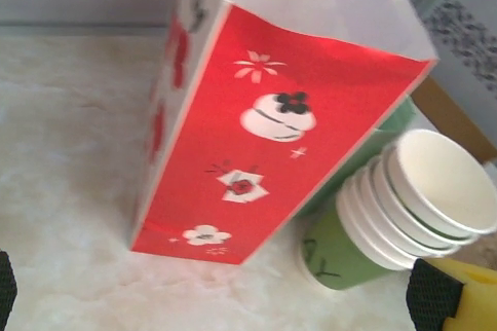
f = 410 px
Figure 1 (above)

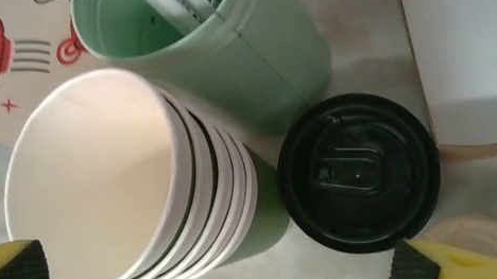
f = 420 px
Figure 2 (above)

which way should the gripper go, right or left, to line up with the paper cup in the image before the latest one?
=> Right.
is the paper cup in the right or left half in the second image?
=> Left.
